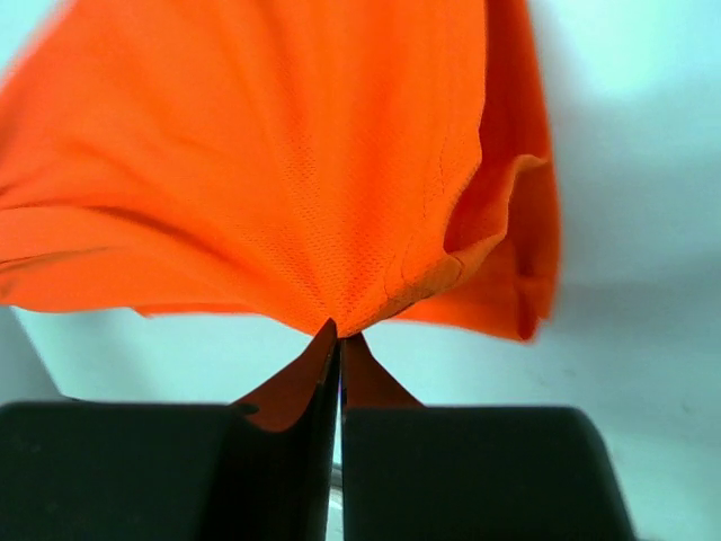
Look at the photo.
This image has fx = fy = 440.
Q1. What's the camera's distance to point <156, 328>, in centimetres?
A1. 43.4cm

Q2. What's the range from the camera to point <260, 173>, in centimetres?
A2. 25.1cm

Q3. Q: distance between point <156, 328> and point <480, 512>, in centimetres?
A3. 45.8cm

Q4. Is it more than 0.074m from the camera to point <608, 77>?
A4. yes

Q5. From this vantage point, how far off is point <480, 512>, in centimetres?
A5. 3.0cm

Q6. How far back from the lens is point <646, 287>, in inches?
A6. 7.4in

